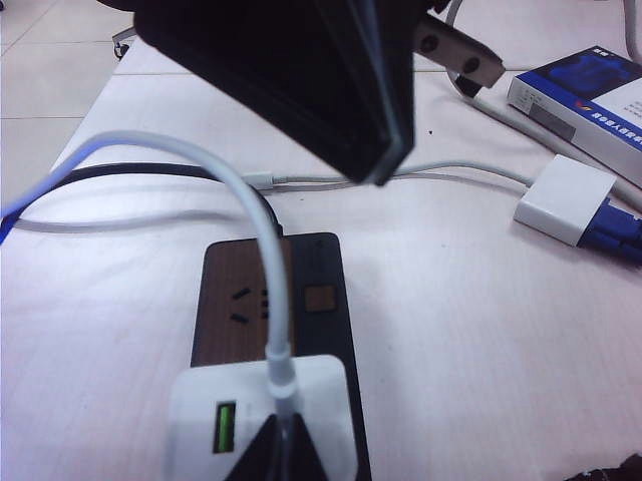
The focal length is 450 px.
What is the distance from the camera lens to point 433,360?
23.0cm

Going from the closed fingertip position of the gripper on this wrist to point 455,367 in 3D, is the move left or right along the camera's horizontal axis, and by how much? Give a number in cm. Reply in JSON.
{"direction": "right", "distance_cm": 7.3}

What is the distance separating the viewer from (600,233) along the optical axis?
26.4 cm

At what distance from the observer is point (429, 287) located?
0.259 metres

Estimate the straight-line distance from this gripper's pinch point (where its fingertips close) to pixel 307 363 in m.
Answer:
0.028

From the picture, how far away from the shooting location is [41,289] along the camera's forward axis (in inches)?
10.56

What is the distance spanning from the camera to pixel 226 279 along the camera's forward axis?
0.223 meters

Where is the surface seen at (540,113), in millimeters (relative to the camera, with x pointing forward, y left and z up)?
(346, -161, 95)

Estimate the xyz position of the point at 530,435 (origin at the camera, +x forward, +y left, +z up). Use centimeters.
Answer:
(20.6, -9.1, -8.8)

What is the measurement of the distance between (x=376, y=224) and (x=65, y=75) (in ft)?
6.991

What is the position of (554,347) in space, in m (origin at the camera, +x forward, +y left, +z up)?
(0.233, -0.116, -0.055)

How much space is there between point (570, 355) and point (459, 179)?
0.440ft

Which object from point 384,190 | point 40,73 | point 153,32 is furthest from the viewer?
point 40,73

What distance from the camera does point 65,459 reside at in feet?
0.677

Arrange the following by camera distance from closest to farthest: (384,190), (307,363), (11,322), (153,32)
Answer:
1. (153,32)
2. (307,363)
3. (11,322)
4. (384,190)

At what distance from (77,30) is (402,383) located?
2595 millimetres

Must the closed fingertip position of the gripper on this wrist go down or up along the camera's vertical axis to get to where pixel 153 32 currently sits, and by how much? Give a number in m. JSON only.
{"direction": "up", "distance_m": 0.083}

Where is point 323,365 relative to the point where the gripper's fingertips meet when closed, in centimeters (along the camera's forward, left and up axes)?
(2.7, -0.8, 0.3)

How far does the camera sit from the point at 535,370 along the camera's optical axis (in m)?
0.225

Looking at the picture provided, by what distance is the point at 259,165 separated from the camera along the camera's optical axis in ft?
1.085

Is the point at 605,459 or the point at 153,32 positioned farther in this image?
the point at 605,459

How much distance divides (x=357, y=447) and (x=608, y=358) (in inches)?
5.59

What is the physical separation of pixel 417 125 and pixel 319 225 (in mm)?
127

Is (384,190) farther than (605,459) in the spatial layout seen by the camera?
Yes

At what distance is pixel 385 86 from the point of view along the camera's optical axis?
8.8cm

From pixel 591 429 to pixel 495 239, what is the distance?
11.4 cm

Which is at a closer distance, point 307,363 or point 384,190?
point 307,363
